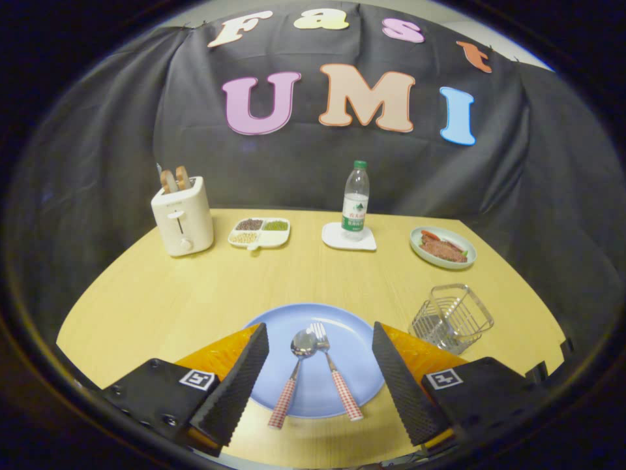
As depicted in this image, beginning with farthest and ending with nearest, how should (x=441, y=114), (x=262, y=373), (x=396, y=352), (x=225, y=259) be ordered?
(x=441, y=114), (x=225, y=259), (x=262, y=373), (x=396, y=352)

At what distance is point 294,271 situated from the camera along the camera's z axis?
0.43 meters

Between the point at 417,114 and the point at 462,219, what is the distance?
533mm

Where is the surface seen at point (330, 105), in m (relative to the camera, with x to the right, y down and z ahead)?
(0.054, -0.525, 0.620)

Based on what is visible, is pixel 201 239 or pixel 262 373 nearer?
pixel 262 373

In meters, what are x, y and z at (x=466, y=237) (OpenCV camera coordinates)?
(0.523, 0.005, 0.596)

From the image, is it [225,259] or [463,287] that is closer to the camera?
[463,287]

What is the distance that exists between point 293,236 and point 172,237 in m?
0.31

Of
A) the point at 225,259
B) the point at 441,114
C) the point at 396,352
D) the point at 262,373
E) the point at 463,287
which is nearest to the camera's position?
the point at 396,352

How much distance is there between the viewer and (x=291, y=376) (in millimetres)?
206

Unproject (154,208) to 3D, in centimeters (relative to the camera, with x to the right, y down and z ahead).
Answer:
(-35.3, -7.2, 37.7)

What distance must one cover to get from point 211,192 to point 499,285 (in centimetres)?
104.7

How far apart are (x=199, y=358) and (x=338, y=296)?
309mm

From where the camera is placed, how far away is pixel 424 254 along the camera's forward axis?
0.46m

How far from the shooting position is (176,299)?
32.9 centimetres

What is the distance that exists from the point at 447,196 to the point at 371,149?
1.229ft

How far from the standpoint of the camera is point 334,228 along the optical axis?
0.61 meters

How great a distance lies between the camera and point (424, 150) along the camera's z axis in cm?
66.6

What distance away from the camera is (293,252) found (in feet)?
1.62

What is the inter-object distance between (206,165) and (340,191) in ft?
1.82

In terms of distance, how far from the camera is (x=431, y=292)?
0.780 feet

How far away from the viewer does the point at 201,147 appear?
2.311 ft

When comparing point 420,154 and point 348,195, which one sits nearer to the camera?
point 348,195
